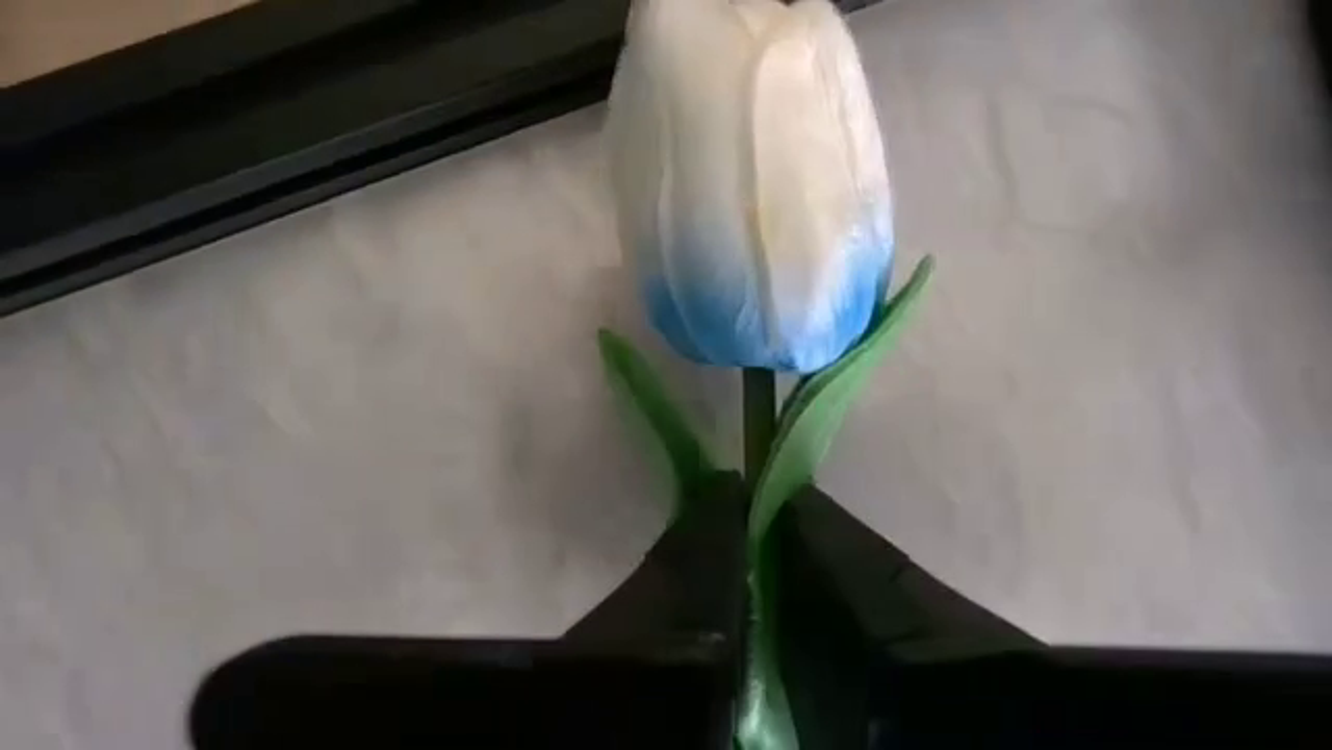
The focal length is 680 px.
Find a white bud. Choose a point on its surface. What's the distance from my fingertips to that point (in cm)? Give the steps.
Where the fingertips would meet: at (734, 499), depth ≈ 11.0 cm
White bud: at (754, 178), depth ≈ 7.7 cm
Ahead = object depth - fingertip depth = 7.7 - 11.0 = -3.3 cm
Right of the fingertips ≈ -0.1 cm
Down from the fingertips ≈ -4.2 cm
Straight-line distance = sqrt(ahead^2 + right^2 + down^2) = sqrt((-3.3)^2 + (-0.1)^2 + (-4.2)^2) = 5.3 cm
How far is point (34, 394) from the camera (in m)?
0.101
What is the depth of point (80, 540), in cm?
10.1
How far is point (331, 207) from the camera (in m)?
0.101
